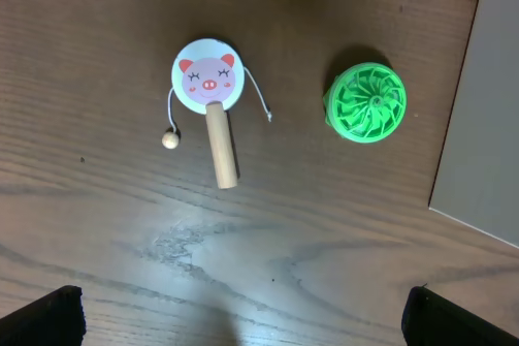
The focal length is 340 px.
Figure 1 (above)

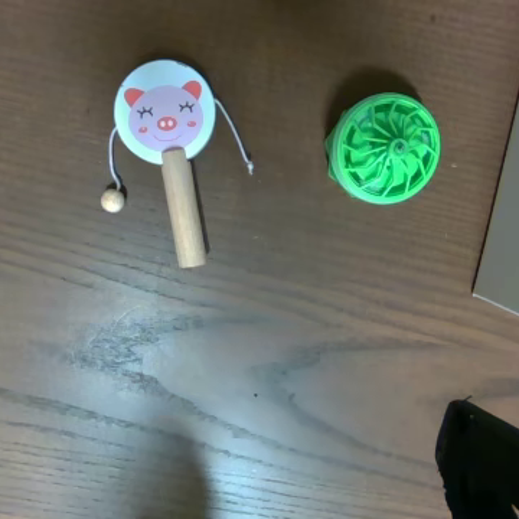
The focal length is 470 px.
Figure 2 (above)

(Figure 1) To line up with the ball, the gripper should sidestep right.
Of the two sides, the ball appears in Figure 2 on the left.
